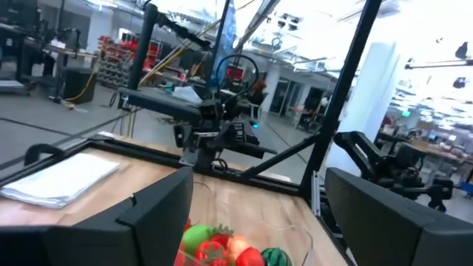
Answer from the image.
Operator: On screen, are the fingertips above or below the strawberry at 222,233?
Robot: above
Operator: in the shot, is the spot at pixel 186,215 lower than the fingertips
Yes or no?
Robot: yes
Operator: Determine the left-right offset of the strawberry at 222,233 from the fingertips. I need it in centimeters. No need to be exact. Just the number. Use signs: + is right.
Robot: -4
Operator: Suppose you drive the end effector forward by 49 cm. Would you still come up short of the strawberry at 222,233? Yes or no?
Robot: no
